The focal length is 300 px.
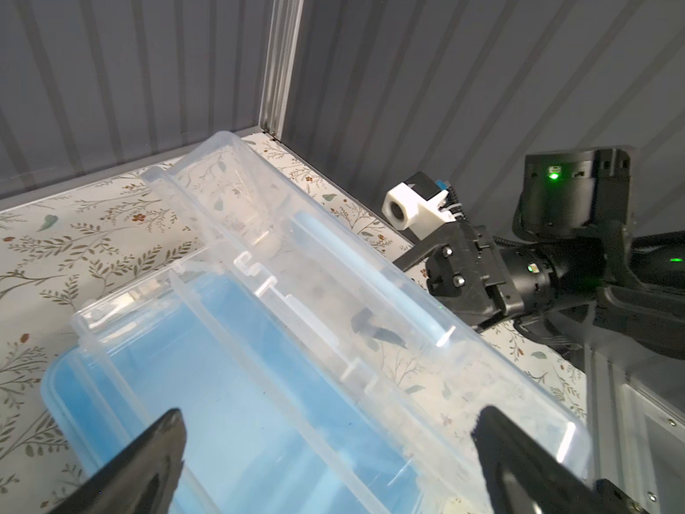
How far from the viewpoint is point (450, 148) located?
494mm

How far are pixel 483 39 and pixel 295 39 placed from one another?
1.097 ft

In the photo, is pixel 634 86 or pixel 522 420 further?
pixel 634 86

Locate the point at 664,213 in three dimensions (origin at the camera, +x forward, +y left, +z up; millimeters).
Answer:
(394, -409, 52)

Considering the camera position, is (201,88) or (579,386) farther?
(201,88)

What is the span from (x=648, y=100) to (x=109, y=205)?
671 mm

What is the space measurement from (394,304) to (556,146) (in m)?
0.412

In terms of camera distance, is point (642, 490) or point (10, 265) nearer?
point (10, 265)

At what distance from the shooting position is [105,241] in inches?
13.65

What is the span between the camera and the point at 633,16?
332 millimetres

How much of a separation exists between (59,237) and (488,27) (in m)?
0.590

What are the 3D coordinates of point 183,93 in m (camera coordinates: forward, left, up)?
(0.474, 0.262, 0.250)

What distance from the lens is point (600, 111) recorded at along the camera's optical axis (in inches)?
14.96

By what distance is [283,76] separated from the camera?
59.7 centimetres

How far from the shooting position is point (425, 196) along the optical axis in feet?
0.910

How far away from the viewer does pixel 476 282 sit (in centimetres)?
19.7

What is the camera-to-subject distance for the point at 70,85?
35.0 cm

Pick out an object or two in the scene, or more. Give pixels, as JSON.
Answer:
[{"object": "clear lid", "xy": [319, 265]}]
